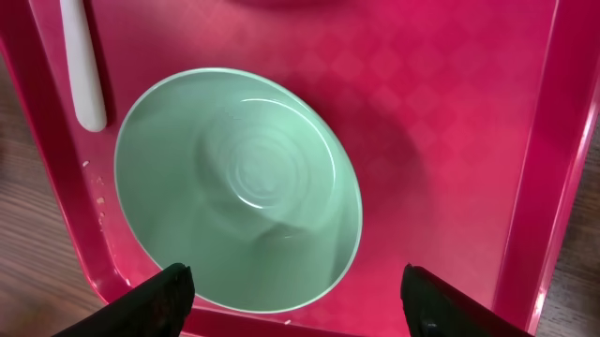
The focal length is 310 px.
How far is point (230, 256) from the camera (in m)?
0.180
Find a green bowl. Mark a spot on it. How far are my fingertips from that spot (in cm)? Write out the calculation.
Where the fingertips would meet: at (296, 279), depth ≈ 9.5 cm
Green bowl: at (238, 191), depth ≈ 18.7 cm
Ahead = object depth - fingertip depth = 18.7 - 9.5 = 9.2 cm
Right of the fingertips ≈ -3.6 cm
Down from the fingertips ≈ -2.0 cm
Distance = √(ahead² + right² + down²) = √(9.2² + (-3.6)² + (-2.0)²) = 10.1 cm
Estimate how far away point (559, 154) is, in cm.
12.8
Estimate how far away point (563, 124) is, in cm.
12.4
